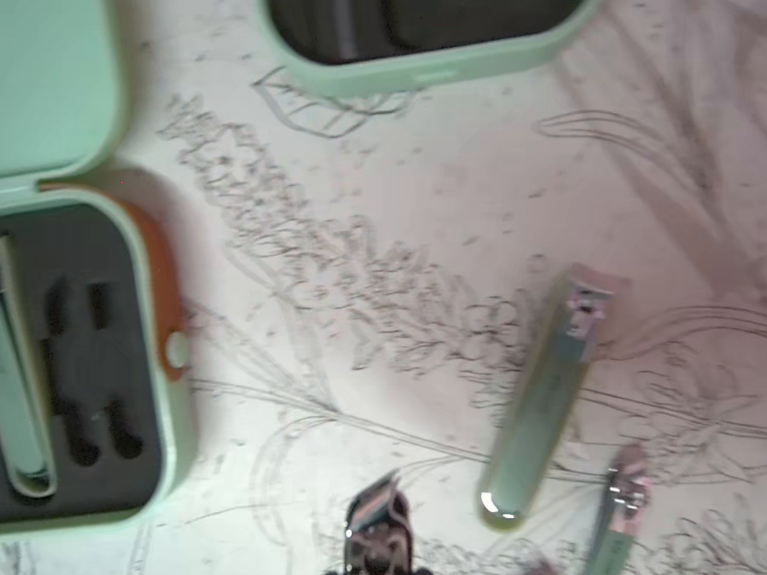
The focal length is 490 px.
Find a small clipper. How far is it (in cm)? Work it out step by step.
Position in the image: (557, 364)
Endpoints: (517, 386), (571, 407)
Span in the image = √((571 - 517)² + (407 - 386)²) = 58 px
Actual span ≈ 1.8 cm
Distance = focal length · actual span / span in the image = 490 · 1.8 / 58 = 15.2 cm
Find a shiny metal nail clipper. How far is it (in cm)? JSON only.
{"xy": [7, 361], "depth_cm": 16.7}
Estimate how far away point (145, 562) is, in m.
0.19
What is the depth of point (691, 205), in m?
0.16
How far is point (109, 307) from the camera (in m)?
0.17
